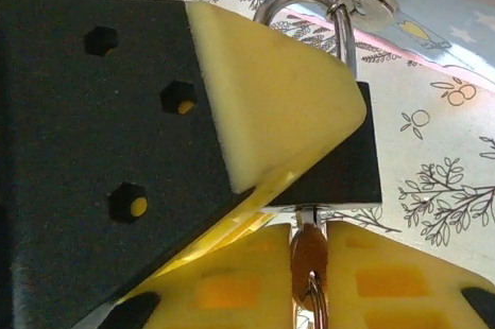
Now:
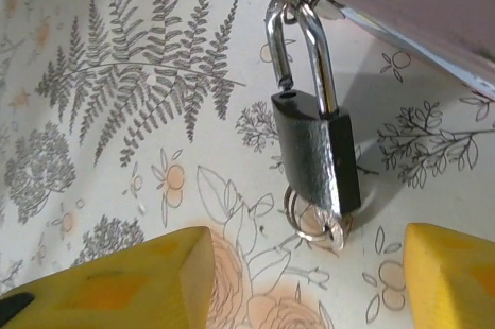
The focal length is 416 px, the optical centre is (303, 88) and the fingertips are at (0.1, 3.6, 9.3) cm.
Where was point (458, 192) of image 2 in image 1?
[483, 249]
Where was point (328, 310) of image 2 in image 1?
out of view
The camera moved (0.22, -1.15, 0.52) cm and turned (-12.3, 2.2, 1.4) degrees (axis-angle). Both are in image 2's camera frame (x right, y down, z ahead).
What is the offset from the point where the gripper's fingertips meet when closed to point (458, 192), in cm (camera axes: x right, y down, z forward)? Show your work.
Match in image 1: (483, 249)
Lens distortion: small
Without the rotation = (483, 249) rotated by (12.3, -2.2, -1.4) degrees = (458, 147)
Shift in y = 147 - 192 = -45 px
Pixels from centre = 147 - 88 = 59 px
Depth = (focal length * move down - pixels from centre * move ahead) / shift = (416 * (-1.15) - 59 * 0.52) / (-45) = (-478.4 - 30.68) / (-45) = -509.08 / (-45) = 11.3 cm
Right of the camera = (x - centre x) * depth / focal length = (458 - 303) * 11.3 / 416 = 4.2 cm
Down from the camera = (y - centre y) * depth / focal length = (192 - 88) * 11.3 / 416 = 2.8 cm
Offset = (right, down, depth) - fingertips = (4.2, 2.8, 11.3) - (0.1, 3.6, 9.3) = (4.1, -0.8, 2.0) cm
Between the fingers? no
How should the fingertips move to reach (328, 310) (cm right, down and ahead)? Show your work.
Match in image 1: out of view, so can't triangulate
Depth ~ 12.8 cm
Right of the camera = (x - centre x) * depth / focal length = (328 - 303) * 12.8 / 416 = 0.8 cm
Down from the camera = (y - centre y) * depth / focal length = (310 - 88) * 12.8 / 416 = 6.8 cm
Offset = (right, down, depth) - fingertips = (0.8, 6.8, 12.8) - (0.1, 3.6, 9.3) = (0.7, 3.2, 3.5) cm
Between the fingers? no
